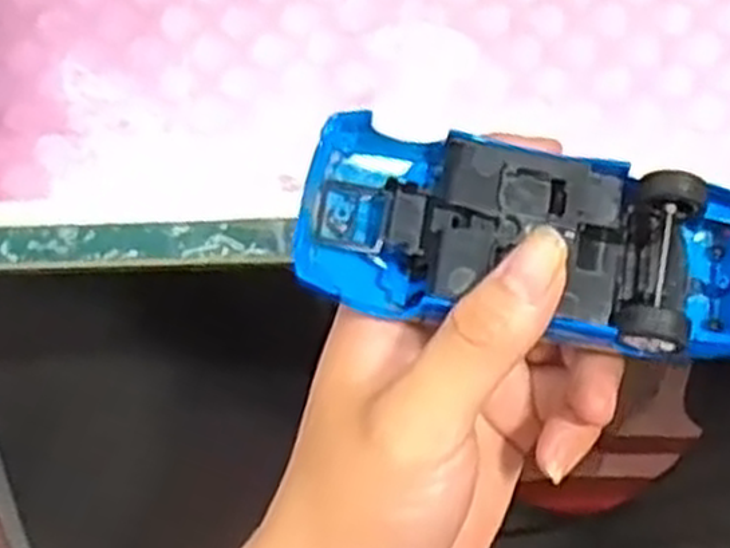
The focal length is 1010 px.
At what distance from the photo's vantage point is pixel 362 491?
26.5 centimetres

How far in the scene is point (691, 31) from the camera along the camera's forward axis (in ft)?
1.150

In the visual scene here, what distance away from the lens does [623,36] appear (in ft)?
1.164

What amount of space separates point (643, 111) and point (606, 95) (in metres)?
0.015

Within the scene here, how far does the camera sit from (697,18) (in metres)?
0.351

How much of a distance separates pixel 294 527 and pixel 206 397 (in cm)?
18.8

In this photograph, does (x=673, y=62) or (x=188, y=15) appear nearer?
(x=673, y=62)

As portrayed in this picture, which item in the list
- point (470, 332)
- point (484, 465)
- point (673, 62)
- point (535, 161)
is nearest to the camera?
point (470, 332)

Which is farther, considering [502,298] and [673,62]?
[673,62]

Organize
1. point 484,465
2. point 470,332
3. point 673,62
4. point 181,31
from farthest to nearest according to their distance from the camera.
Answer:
point 181,31
point 673,62
point 484,465
point 470,332

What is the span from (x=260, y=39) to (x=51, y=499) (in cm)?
24.8

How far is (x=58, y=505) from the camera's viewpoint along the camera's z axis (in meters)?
0.497

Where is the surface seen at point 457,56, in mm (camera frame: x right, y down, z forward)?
(34, -79, 363)

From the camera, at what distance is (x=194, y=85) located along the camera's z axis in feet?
1.252

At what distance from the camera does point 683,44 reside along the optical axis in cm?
35.1

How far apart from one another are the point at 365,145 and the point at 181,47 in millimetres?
124

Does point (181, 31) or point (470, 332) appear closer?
point (470, 332)

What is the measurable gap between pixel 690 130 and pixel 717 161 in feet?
0.048

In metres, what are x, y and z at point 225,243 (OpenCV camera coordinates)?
(-0.049, -0.011, 0.375)

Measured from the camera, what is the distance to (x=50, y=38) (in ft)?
1.286

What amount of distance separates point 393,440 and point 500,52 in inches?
6.56

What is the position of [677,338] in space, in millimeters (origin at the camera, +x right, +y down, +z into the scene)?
(84, 18, 264)

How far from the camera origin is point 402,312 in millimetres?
284
